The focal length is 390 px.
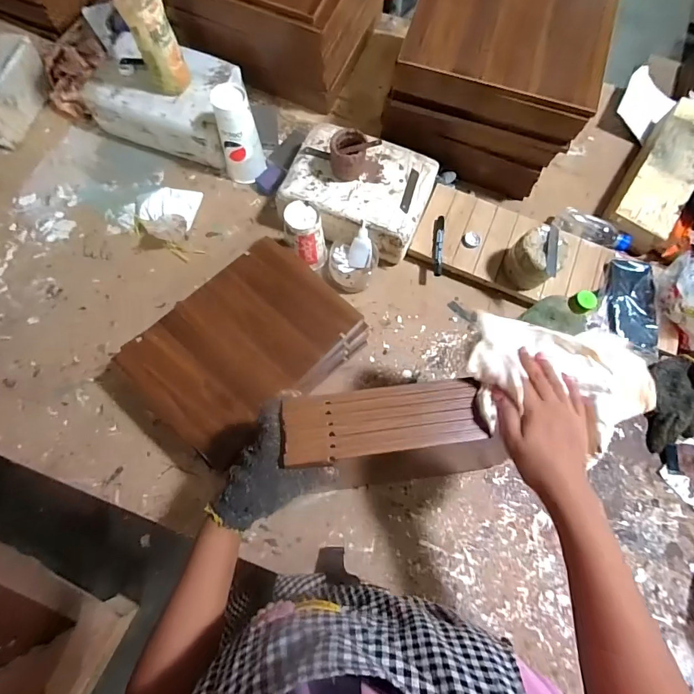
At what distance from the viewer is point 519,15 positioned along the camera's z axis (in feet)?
2.200

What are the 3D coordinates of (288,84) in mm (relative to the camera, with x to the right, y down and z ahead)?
(-130, -582, 871)

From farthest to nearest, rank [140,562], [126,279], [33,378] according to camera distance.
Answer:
[140,562], [126,279], [33,378]

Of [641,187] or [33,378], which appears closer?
[33,378]

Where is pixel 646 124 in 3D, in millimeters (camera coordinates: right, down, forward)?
(687, -510, 899)

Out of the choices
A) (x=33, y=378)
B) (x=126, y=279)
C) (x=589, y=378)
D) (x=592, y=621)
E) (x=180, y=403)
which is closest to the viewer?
(x=592, y=621)

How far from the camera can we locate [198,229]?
773mm

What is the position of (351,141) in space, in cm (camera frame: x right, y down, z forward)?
(0.7, -35.7, 68.1)

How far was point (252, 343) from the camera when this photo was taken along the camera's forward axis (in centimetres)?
61.6

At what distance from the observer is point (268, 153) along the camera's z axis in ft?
2.707

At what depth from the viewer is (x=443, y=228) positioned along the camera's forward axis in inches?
30.12

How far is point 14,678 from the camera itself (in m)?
1.009

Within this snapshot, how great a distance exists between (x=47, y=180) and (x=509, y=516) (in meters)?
1.057

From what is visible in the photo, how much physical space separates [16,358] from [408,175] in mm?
753

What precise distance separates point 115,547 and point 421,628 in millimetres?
1373

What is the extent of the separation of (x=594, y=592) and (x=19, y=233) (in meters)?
1.021

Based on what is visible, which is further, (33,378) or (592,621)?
(33,378)

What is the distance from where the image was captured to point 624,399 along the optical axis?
46.0 cm

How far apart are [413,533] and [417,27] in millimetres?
824

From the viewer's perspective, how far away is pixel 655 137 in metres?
0.832

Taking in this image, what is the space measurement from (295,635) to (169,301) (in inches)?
23.56

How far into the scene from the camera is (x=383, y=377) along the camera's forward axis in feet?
2.323

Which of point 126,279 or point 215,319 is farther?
point 126,279
